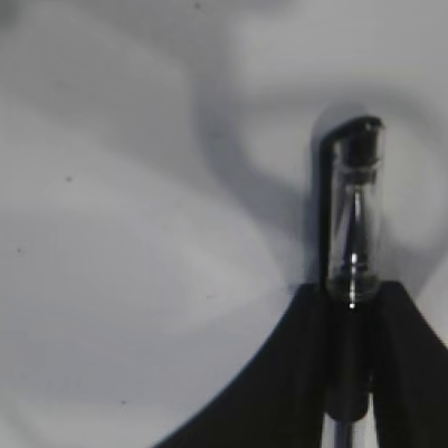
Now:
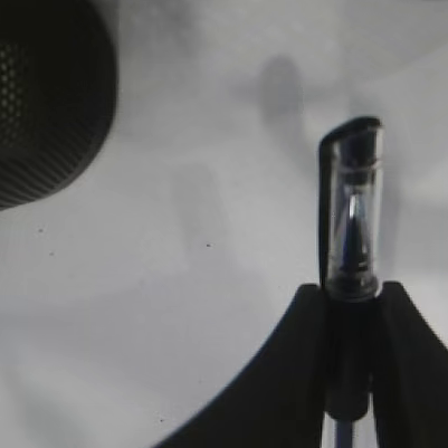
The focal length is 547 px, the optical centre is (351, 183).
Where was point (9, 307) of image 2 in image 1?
out of view
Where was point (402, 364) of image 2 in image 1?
on the gripper
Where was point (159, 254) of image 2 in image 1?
[17, 208]
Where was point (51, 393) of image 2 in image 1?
[3, 406]
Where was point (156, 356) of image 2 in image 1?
[83, 332]
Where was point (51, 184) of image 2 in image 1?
out of view
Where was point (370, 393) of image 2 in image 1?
on the gripper
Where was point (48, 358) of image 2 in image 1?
out of view
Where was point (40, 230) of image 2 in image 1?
out of view
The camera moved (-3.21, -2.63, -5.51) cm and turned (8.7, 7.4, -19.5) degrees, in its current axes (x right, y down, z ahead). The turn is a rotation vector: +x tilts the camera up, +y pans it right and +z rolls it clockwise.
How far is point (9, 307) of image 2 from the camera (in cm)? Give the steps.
Same point in image 1: out of view, so can't triangulate
Depth by eye ~ 17.9 cm
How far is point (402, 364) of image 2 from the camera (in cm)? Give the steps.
Same point in image 1: it moves with the camera, so can't triangulate
Depth by eye ~ 8.4 cm
